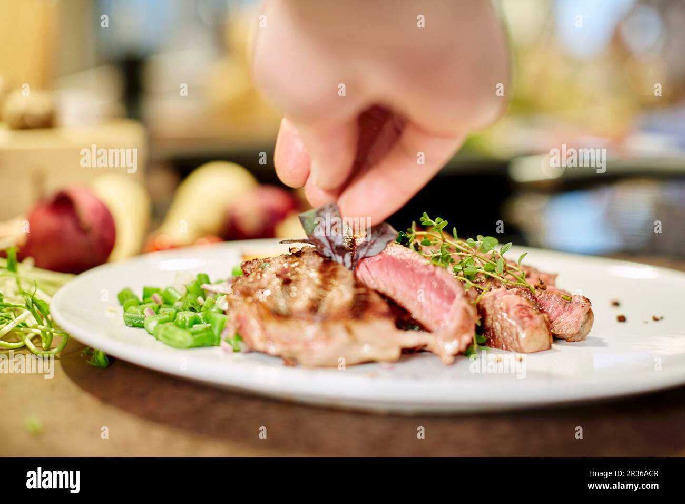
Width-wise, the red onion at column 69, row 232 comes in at 69 mm.
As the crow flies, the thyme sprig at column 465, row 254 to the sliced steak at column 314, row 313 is 110 mm.
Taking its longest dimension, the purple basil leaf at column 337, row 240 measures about 42 mm.
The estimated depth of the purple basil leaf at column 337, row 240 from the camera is 494 mm.
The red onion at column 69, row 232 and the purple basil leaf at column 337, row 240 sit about 266 mm from each other.
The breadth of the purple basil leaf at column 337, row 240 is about 27 mm.
